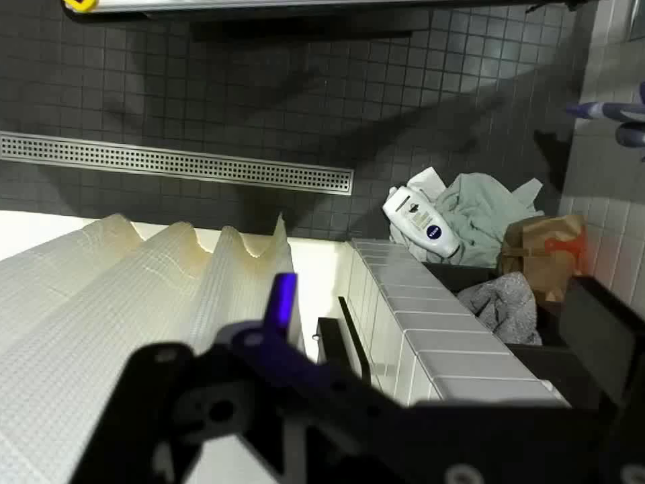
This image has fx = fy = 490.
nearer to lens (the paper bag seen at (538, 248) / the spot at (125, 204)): The paper bag seen at (538, 248).
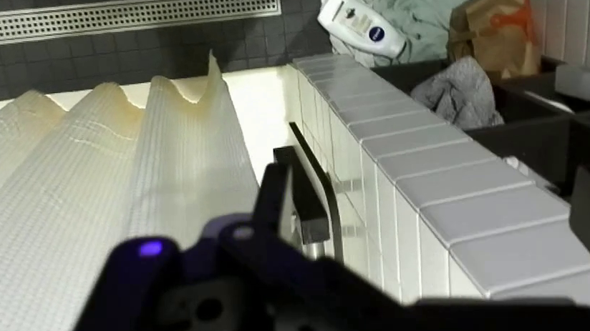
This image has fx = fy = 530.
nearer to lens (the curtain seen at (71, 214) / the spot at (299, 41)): The curtain seen at (71, 214).
